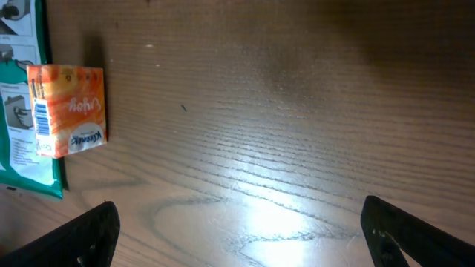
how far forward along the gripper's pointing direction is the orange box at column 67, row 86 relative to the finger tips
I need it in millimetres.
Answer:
119 mm
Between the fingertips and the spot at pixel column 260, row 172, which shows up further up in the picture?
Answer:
the spot at pixel column 260, row 172
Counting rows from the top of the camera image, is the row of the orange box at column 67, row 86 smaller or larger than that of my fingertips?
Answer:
smaller
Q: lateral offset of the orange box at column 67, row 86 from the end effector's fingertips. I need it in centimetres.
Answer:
left 14 cm
